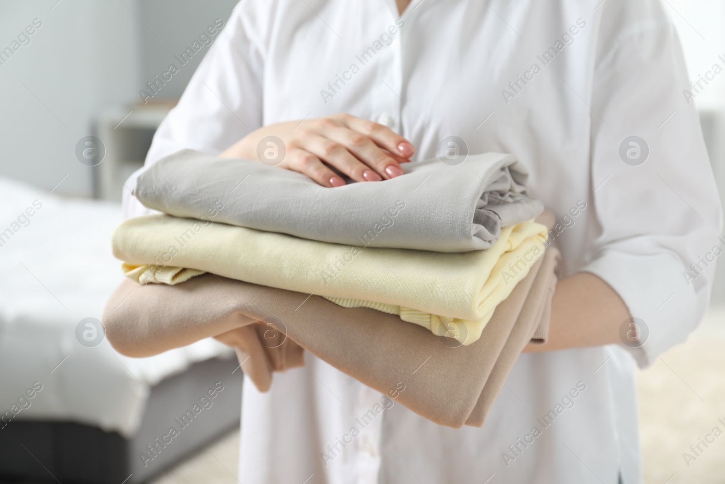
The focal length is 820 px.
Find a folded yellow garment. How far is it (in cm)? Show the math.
Pixel: (341, 267)
Edges: (112, 241), (521, 279)
Size in pixels = √((521 - 112)² + (279 - 241)²) = 411 px
Real size ≈ 31.7 cm
Depth = focal length · real size / size in pixels = 820 · 31.7 / 411 = 63.2 cm
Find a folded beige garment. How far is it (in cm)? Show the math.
Pixel: (335, 336)
Edges: (103, 314), (516, 354)
Size in pixels = √((516 - 103)² + (354 - 314)²) = 415 px
Real size ≈ 33.1 cm
Depth = focal length · real size / size in pixels = 820 · 33.1 / 415 = 65.4 cm
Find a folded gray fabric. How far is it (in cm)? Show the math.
Pixel: (351, 204)
Edges: (134, 190), (543, 207)
Size in pixels = √((543 - 134)² + (207 - 190)²) = 409 px
Real size ≈ 31.6 cm
Depth = focal length · real size / size in pixels = 820 · 31.6 / 409 = 63.4 cm
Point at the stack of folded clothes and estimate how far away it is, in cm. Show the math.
Pixel: (342, 273)
Edges: (114, 251), (553, 291)
Size in pixels = √((553 - 114)² + (291 - 251)²) = 441 px
Real size ≈ 34.7 cm
Depth = focal length · real size / size in pixels = 820 · 34.7 / 441 = 64.5 cm
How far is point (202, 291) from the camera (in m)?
0.683
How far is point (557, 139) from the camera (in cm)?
79.7
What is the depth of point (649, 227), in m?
0.788
